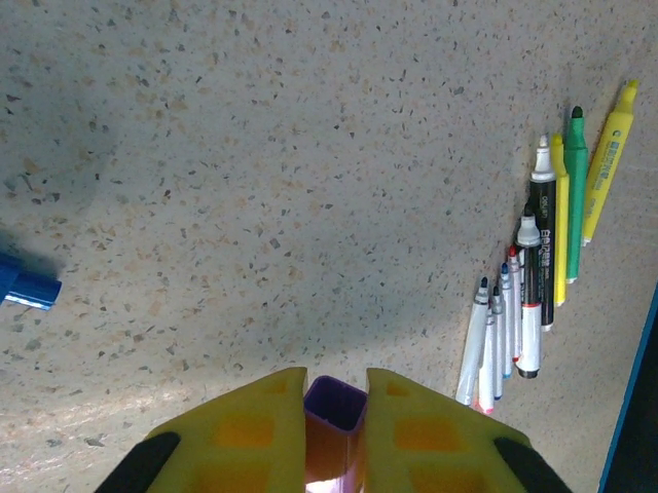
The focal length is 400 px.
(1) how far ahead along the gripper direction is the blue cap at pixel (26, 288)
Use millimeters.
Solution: 21
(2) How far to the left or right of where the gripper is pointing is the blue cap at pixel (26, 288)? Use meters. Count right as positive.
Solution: -0.083
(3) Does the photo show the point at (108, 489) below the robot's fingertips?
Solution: yes
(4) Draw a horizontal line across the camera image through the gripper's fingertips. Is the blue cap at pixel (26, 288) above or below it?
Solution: above
